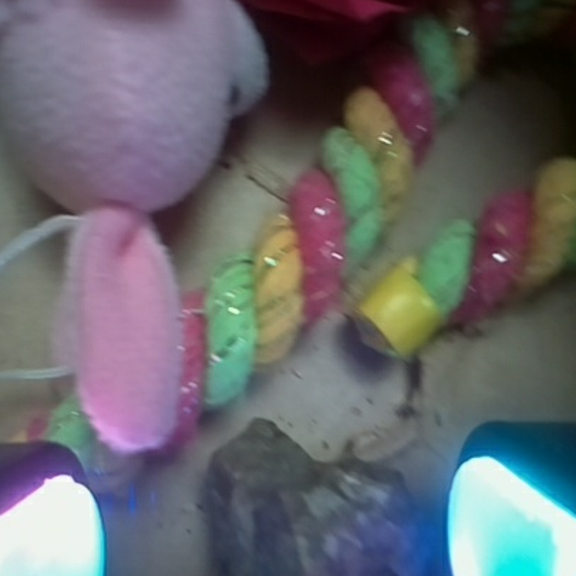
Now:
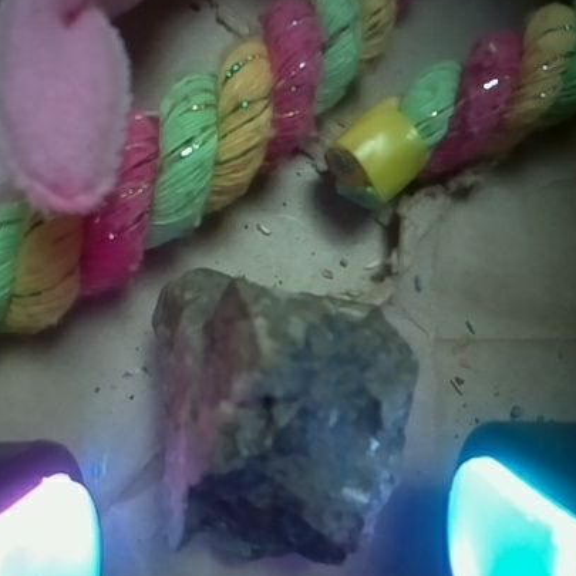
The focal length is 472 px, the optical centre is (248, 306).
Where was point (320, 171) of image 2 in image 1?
[347, 315]
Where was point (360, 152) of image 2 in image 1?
[381, 322]
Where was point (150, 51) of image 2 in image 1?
[189, 215]
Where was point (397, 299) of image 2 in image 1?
[420, 433]
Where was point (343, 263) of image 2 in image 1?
[370, 400]
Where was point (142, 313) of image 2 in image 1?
[196, 458]
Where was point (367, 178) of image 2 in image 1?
[389, 343]
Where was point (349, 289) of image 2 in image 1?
[375, 426]
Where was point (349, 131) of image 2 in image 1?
[372, 294]
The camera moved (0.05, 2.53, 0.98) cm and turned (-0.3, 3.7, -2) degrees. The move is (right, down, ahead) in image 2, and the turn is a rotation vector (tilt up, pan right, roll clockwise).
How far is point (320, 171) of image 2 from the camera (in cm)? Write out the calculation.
Match in image 1: (347, 315)
Lens distortion: small
With the camera's turn undone = (347, 315) rotated by (0.3, -3.7, 2) degrees = (315, 315)
Shift in y = 315 - 171 = 144 px
Pixels from centre = 315 - 306 = 9 px
Depth = (focal length * move down - pixels from centre * move ahead) / shift = (472 * 2.53 - 9 * 0.98) / 144 = (1194.16 - 8.82) / 144 = 1185.34 / 144 = 8.2 cm
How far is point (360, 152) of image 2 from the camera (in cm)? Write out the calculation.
Match in image 1: (381, 322)
Lens distortion: small
With the camera's turn undone = (381, 322) rotated by (0.3, -3.7, 2) degrees = (348, 323)
Shift in y = 323 - 152 = 171 px
Pixels from centre = 323 - 306 = 17 px
Depth = (focal length * move down - pixels from centre * move ahead) / shift = (472 * 2.53 - 17 * 0.98) / 171 = (1194.16 - 16.66) / 171 = 1177.5 / 171 = 6.9 cm
